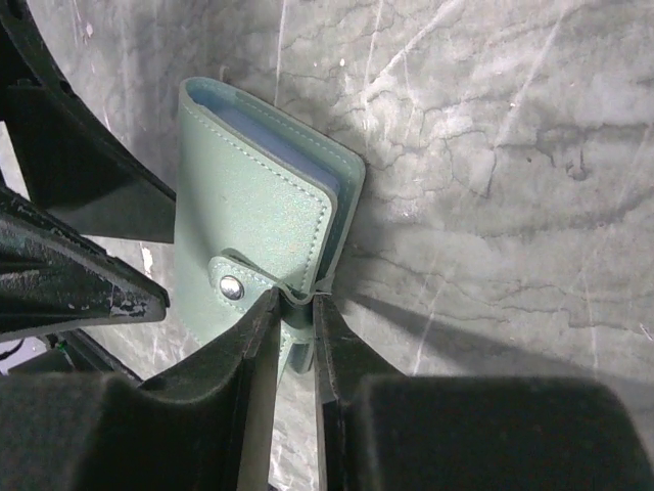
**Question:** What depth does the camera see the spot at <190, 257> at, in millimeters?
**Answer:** Roughly 170 mm.

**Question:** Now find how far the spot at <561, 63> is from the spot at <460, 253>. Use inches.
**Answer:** Roughly 2.0 in.

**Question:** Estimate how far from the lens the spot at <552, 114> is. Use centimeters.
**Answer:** Roughly 9.3 cm.

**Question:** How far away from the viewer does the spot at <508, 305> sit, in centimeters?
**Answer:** Roughly 11.6 cm.

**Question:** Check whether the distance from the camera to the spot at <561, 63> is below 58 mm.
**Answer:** No.

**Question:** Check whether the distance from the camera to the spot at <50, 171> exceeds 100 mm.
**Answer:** Yes.

